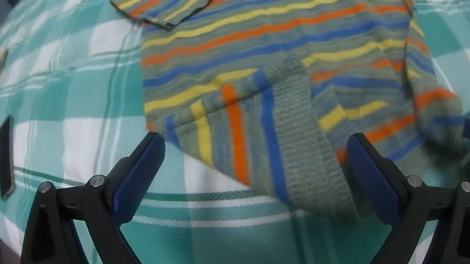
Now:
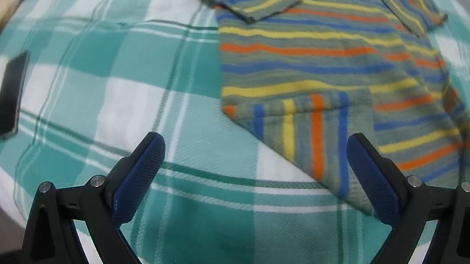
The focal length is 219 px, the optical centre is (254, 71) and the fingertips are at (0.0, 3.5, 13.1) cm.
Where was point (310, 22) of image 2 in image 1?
[234, 7]
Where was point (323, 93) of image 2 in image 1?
[236, 80]
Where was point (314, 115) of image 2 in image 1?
[230, 109]
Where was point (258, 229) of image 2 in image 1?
[197, 248]
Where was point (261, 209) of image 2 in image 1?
[199, 224]
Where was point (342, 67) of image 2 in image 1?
[270, 45]
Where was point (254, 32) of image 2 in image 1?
[174, 37]
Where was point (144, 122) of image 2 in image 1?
[90, 152]
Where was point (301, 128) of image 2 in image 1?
[218, 129]
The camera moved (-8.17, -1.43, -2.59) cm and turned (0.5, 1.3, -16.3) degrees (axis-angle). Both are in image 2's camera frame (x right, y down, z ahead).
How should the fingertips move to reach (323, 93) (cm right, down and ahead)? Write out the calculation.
Match in image 1: (236, 80)
Lens distortion: small
Without the rotation = (236, 80) rotated by (-0.5, -1.3, 16.3) degrees = (229, 76)
Parallax in x = 229 - 323 = -94 px
Pixels from centre = 229 - 254 = -25 px
Depth = (focal length * move right - pixels from centre * move ahead) / parallax = (219 * (-8.17) - (-25) * (-2.59)) / (-94) = (-1789.23 - 64.75) / (-94) = -1853.98 / (-94) = 19.7 cm
Right of the camera ≈ 6.4 cm
Down from the camera ≈ 2.1 cm
From the fingertips = (right, down, depth) - fingertips = (6.4, 2.1, 19.7) - (0.0, 3.5, 13.1) = (6.4, -1.4, 6.6) cm
Between the fingers? no
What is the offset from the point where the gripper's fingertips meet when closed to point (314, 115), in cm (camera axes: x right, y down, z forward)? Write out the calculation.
Match in image 1: (230, 109)
Lens distortion: small
Without the rotation = (230, 109) rotated by (-0.5, -1.3, 16.3) degrees = (215, 102)
Parallax in x = 215 - 314 = -99 px
Pixels from centre = 215 - 254 = -39 px
Depth = (focal length * move right - pixels from centre * move ahead) / parallax = (219 * (-8.17) - (-39) * (-2.59)) / (-99) = (-1789.23 - 101.01) / (-99) = -1890.24 / (-99) = 19.1 cm
Right of the camera ≈ 5.4 cm
Down from the camera ≈ 4.0 cm
From the fingertips = (right, down, depth) - fingertips = (5.4, 4.0, 19.1) - (0.0, 3.5, 13.1) = (5.4, 0.5, 6.0) cm
Between the fingers? no
